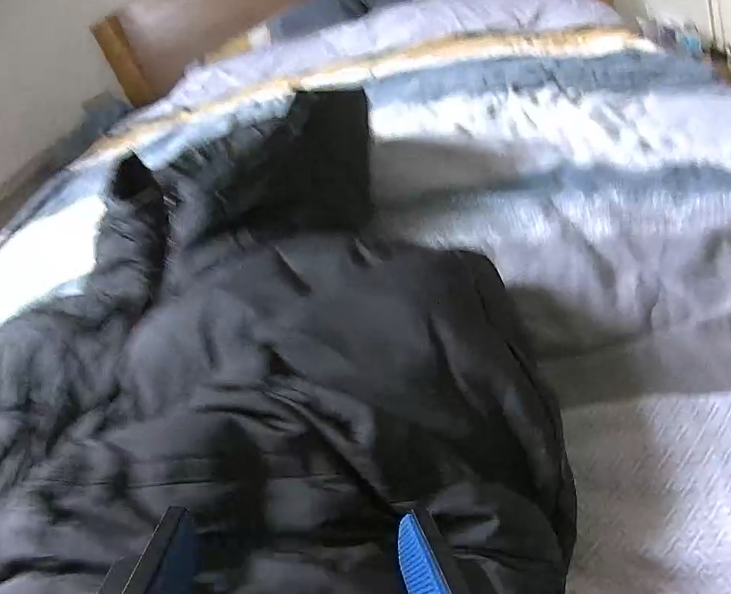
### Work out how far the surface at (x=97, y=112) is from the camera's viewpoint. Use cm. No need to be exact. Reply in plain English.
The surface at (x=97, y=112) sits 152 centimetres from the camera.

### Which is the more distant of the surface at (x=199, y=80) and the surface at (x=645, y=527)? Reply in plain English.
Seen from the camera, of the surface at (x=199, y=80) and the surface at (x=645, y=527) the further one is the surface at (x=199, y=80).

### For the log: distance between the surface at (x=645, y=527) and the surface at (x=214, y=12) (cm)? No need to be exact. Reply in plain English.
The real-world distance between the surface at (x=645, y=527) and the surface at (x=214, y=12) is approximately 181 centimetres.

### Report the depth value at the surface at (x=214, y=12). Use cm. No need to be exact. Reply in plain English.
Seen from the camera, the surface at (x=214, y=12) lies at a depth of 141 centimetres.

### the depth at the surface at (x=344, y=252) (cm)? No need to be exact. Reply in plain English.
Along the camera's viewing axis, the surface at (x=344, y=252) is 26 centimetres out.

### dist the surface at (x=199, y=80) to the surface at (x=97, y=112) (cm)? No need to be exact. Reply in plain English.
The estimated distance from the surface at (x=97, y=112) to the surface at (x=199, y=80) is 57 centimetres.

